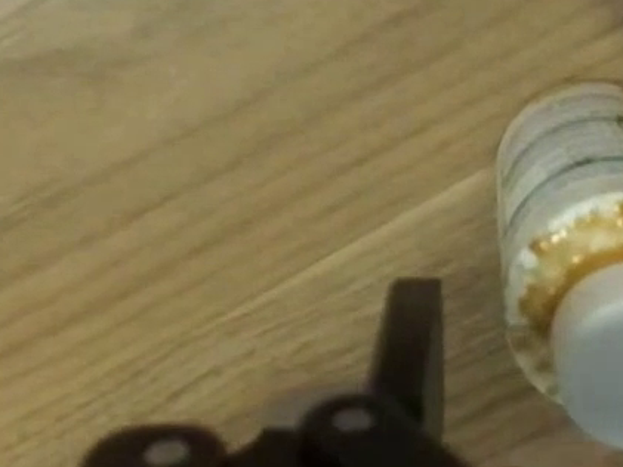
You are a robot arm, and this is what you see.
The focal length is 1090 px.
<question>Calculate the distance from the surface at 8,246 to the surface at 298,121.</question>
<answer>I'd say 0.075 m.</answer>
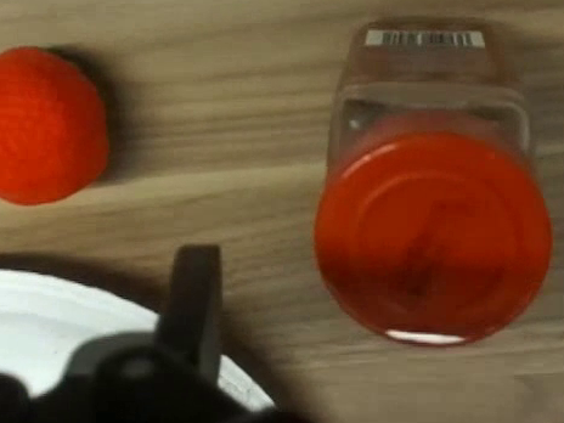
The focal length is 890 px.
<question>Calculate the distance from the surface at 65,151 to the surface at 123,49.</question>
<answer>I'd say 0.042 m.</answer>
